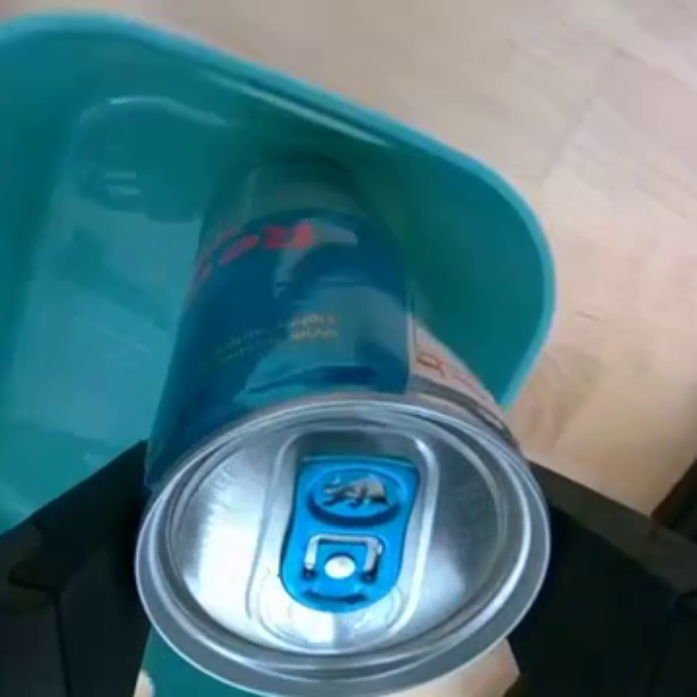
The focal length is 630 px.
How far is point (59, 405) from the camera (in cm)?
23.4
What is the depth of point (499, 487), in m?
0.076
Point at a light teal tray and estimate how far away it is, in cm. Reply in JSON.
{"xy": [108, 115], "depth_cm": 19.0}
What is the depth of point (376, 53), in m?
0.194
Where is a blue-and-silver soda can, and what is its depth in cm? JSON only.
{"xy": [345, 536], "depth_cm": 7.7}
